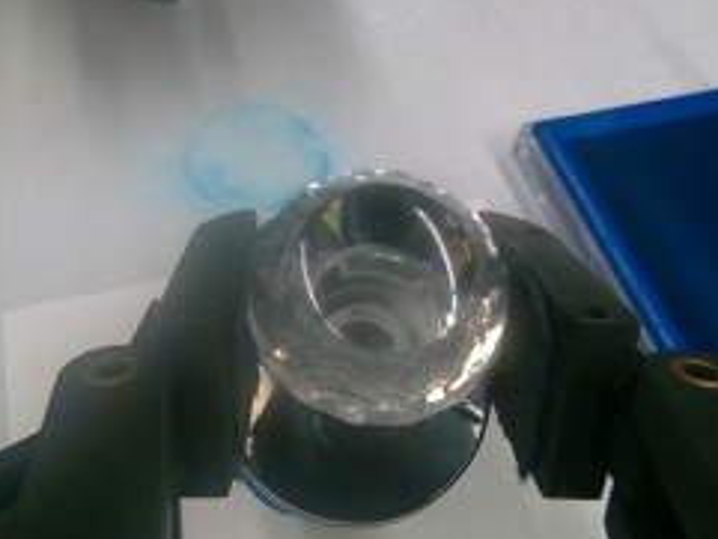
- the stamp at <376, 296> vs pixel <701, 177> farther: pixel <701, 177>
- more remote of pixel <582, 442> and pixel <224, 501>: pixel <224, 501>
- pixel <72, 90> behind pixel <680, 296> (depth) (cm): 3.2
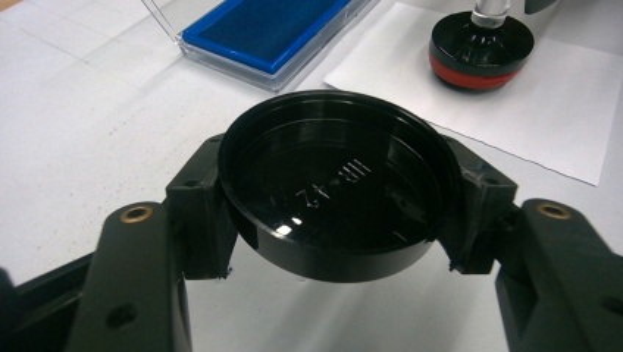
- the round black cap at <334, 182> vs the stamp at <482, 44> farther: stamp
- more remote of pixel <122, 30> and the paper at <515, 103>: pixel <122, 30>
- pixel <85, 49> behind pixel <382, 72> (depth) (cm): 5.0
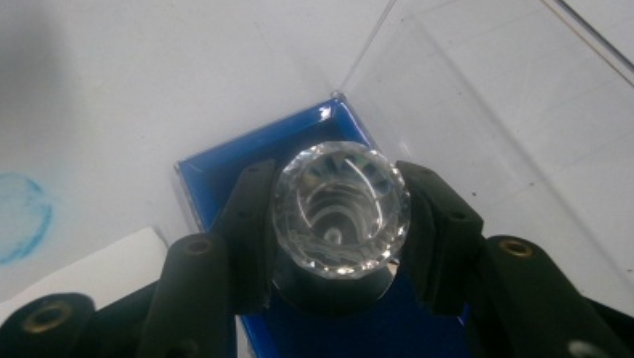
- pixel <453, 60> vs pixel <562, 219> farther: pixel <453, 60>
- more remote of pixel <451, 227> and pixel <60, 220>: pixel <60, 220>
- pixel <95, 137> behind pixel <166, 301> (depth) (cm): 11.7
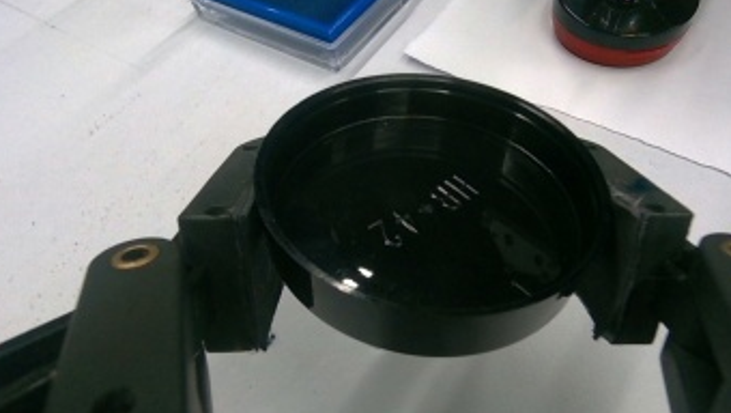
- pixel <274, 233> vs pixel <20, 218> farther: pixel <20, 218>
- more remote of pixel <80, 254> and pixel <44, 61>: pixel <44, 61>
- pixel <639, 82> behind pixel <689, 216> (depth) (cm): 10.0
